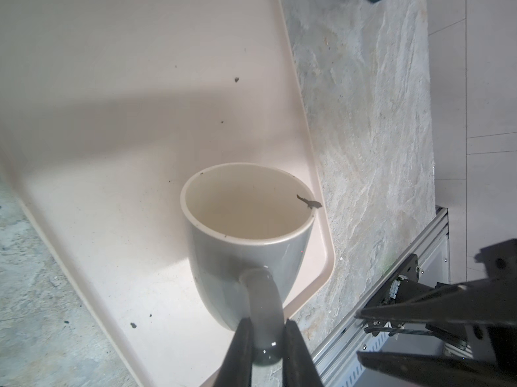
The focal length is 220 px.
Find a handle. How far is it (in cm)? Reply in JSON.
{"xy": [257, 281], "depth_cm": 10.0}
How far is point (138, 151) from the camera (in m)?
0.188
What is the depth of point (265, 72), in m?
0.250
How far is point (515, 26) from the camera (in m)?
0.426
